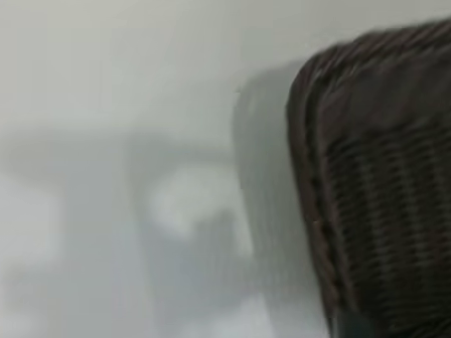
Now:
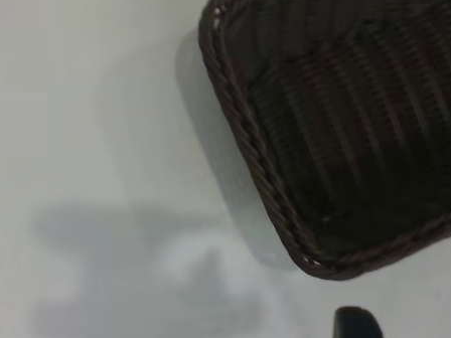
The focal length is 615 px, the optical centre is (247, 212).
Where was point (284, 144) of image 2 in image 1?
[348, 235]
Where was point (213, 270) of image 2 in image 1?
out of view
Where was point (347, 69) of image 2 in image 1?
[439, 157]
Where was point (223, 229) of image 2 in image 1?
[254, 323]
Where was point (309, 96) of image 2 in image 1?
[389, 181]
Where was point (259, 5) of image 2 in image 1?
[369, 75]
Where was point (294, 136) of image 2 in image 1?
[362, 227]
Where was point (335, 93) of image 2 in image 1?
[420, 183]
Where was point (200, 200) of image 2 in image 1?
[232, 283]
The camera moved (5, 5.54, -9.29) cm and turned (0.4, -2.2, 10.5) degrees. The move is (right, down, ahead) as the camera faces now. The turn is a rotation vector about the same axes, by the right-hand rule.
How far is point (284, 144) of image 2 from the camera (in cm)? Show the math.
In image 1: (348, 235)
Lens distortion: small
Without the rotation = (348, 235) rotated by (-0.4, 2.2, -10.5) degrees = (375, 218)
Parallax in x = 375 - 284 = 91 px
Pixels from centre = 375 - 247 = 128 px
Depth = (focal length × move right - pixels from centre × move ahead) / parallax = (615 × 5 - 128 × (-9.29)) / 91 = (3075 - (-1189.12)) / 91 = 4264.12 / 91 = 46.9 cm
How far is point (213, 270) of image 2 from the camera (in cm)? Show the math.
In image 1: out of view, so can't triangulate
Depth ≈ 47.5 cm
